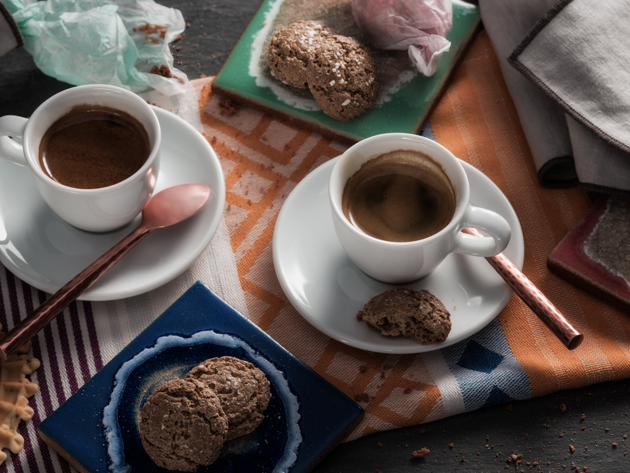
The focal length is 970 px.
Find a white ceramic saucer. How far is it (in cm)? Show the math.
Position in the image: (352, 288)
Opposite edges: (275, 259), (520, 268)
Apparent size = sqrt((520 - 275)**2 + (268 - 259)**2) = 245 px
Physical size ~ 12.0 cm
Distance = focal length * physical size / apparent size = 970 * 12.0 / 245 = 47.5 cm
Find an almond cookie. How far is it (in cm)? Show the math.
Position in the image: (408, 315)
Opposite edges: (364, 307), (450, 323)
Apparent size = sqrt((450 - 364)**2 + (323 - 307)**2) = 87 px
Physical size ~ 4.1 cm
Distance = focal length * physical size / apparent size = 970 * 4.1 / 87 = 45.7 cm
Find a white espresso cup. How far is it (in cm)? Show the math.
Position in the image: (421, 249)
Opposite edges: (330, 185), (503, 249)
Apparent size = sqrt((503 - 330)**2 + (249 - 185)**2) = 184 px
Physical size ~ 8.5 cm
Distance = focal length * physical size / apparent size = 970 * 8.5 / 184 = 44.8 cm
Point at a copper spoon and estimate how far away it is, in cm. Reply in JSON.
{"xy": [71, 290], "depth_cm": 45.9}
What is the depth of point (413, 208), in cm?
47.4
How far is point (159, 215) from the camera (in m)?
0.48
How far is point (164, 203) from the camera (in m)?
0.48
